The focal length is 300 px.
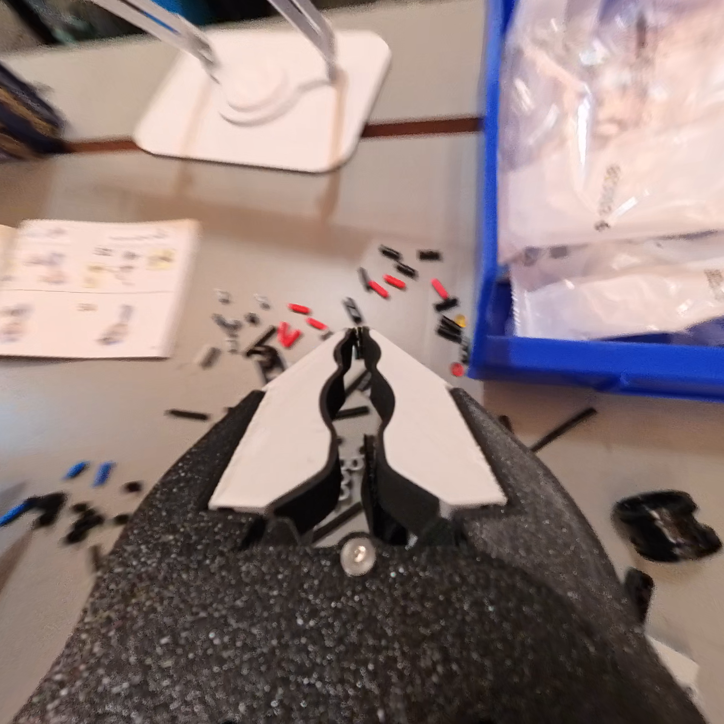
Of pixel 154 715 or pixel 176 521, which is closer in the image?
pixel 154 715

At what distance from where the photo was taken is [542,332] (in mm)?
167

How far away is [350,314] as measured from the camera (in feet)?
0.687

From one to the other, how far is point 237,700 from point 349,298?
0.195 m

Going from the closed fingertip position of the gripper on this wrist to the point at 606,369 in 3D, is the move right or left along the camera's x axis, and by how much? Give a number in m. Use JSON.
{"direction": "right", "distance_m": 0.107}

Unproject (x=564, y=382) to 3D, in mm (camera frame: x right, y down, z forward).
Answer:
(102, 11, 152)

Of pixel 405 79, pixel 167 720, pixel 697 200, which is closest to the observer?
pixel 167 720

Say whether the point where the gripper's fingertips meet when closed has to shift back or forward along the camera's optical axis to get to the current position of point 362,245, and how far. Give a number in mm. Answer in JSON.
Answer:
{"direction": "forward", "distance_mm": 79}

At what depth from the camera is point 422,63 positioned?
10.91 inches

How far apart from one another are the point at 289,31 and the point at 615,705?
48.8cm

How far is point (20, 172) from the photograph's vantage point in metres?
0.325

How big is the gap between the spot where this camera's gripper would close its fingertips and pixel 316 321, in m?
0.070

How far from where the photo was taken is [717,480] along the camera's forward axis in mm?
154

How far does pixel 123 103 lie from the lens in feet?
1.089

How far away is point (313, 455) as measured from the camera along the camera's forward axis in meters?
0.074

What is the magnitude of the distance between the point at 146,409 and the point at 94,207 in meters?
0.220

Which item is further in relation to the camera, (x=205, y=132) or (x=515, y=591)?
(x=205, y=132)

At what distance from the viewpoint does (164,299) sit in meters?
0.244

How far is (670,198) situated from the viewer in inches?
4.81

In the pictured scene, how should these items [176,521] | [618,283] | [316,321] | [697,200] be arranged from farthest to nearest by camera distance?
[316,321] > [618,283] > [697,200] > [176,521]

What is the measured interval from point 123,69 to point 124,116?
83 millimetres

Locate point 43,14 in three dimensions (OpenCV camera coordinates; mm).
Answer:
(-1727, -1887, 1650)

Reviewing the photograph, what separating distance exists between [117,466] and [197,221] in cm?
20.3

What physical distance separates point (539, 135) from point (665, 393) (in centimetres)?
14.2

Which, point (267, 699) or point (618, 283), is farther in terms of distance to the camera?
point (618, 283)

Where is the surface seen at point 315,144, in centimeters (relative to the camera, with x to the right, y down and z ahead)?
(-4.0, -18.9, 26.4)

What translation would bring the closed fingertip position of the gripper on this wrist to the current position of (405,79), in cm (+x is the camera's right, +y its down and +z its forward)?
(4.0, -24.0, 12.3)
